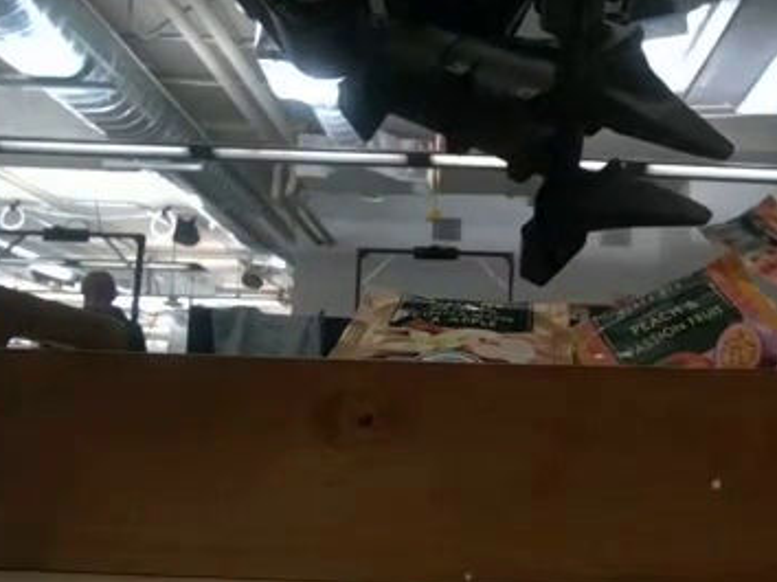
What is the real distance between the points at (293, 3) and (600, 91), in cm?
18.1
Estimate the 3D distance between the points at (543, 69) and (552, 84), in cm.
1.3
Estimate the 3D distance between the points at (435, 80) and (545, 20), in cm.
8.4
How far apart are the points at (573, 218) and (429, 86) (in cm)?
10.6
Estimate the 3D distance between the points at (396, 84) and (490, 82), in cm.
6.0
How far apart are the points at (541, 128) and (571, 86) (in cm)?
3.1
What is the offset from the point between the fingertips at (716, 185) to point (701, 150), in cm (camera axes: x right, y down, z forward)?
-1.2, -1.3, -1.5
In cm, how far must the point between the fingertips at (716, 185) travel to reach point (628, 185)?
5.1
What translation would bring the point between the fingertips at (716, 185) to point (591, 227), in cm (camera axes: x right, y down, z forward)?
-5.7, 1.5, 3.0
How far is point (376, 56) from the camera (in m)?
0.397
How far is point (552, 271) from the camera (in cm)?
43.6
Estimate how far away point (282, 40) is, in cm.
42.3
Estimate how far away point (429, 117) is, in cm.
39.7
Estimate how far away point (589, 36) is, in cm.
33.3
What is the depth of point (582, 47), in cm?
33.8
